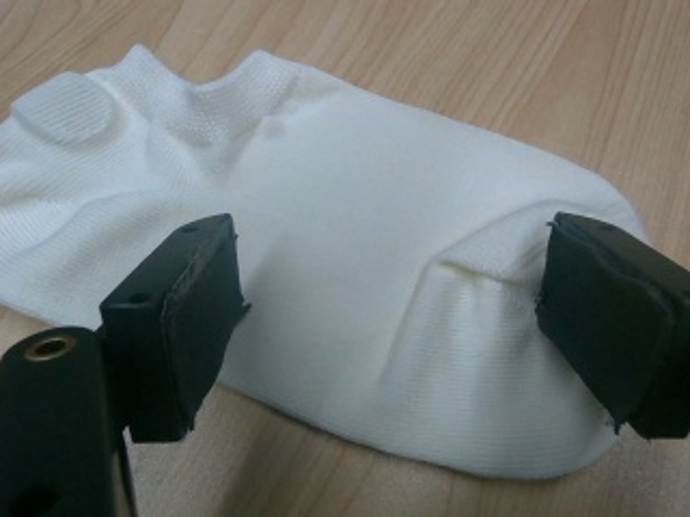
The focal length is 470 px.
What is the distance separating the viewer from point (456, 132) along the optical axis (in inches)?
4.44

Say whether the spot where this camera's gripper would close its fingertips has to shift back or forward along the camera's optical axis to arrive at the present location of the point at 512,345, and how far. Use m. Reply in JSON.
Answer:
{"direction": "back", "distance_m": 0.021}

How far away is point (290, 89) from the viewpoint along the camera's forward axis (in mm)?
123

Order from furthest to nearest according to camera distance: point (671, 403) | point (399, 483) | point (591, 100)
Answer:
point (591, 100) > point (399, 483) > point (671, 403)

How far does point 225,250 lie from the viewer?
0.087 metres

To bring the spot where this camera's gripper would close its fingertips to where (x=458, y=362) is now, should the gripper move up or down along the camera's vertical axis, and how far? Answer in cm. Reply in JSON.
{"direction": "down", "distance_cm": 1.8}

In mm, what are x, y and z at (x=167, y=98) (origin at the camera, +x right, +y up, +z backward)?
(-44, 40, -117)

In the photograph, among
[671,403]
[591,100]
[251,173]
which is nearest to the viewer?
[671,403]

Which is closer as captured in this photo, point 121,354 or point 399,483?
point 121,354

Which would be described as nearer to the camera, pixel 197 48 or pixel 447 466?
pixel 447 466

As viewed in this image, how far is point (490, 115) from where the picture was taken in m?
0.129

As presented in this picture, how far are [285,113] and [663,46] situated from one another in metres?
0.118

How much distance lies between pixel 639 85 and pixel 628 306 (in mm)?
97

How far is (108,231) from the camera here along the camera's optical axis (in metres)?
0.102

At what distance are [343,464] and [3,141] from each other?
0.107 m

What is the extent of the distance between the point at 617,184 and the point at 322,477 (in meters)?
0.101

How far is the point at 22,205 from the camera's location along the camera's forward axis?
105mm

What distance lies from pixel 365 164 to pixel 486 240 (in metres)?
0.033

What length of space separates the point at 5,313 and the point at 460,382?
0.097 m

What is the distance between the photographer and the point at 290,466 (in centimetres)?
9.2

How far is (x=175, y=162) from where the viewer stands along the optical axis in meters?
0.110

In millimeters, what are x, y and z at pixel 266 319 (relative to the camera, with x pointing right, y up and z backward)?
(-16, -12, -95)

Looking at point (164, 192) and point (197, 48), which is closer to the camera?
point (164, 192)

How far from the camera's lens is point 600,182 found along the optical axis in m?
0.110

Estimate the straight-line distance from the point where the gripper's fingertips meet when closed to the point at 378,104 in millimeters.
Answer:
44

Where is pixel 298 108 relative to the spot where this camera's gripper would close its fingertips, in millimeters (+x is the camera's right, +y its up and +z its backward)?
(-25, 40, -9)

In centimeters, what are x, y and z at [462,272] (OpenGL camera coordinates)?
(2.5, -0.3, -9.7)
